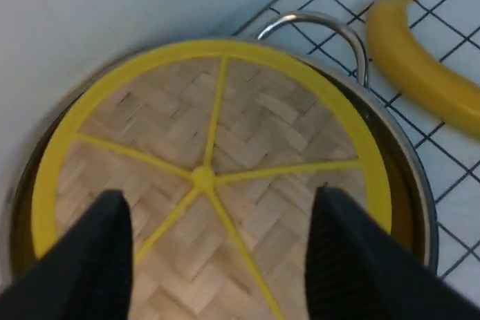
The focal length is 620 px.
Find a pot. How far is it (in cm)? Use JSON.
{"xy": [413, 229], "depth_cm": 38.2}
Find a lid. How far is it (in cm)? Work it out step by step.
Position in the image: (213, 128)
Opposite edges: (35, 180), (386, 178)
Apparent size = √((386 − 35)² + (180 − 178)²) = 351 px
True size ≈ 21.8 cm
Distance from the camera = focal length × true size ÷ apparent size = 620 × 21.8 ÷ 351 = 38.5 cm
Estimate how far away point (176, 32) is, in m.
0.475
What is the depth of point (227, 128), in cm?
37.9
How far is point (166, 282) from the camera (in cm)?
34.2
